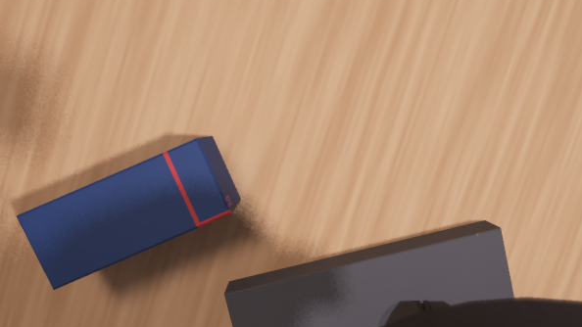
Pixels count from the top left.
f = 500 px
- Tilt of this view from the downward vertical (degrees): 4
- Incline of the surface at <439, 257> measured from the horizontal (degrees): 0
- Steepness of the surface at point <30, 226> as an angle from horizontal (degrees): 0
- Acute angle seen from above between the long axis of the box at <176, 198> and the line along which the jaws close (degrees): 23
